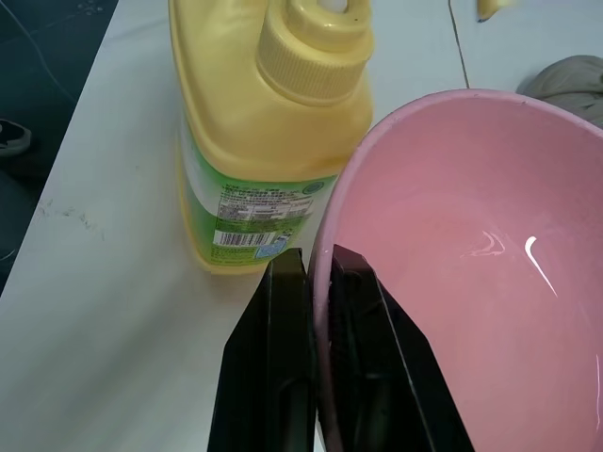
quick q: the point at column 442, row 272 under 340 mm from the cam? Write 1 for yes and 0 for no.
1

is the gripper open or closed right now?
mostly closed, around a rim

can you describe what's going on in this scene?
a black gripper is pinching the edge of a shiny pink bowl-like container over a white surface. next to it stands a yellow plastic bottle with a ribbed cap and a green and white label with a barcode. there's a dark floor off to the left, with part of what looks like a shoe at the edge.

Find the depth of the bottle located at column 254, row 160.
118 mm

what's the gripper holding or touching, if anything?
it's gripping the rim of a pink bowl-like container.

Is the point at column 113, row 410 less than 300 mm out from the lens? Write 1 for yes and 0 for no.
1

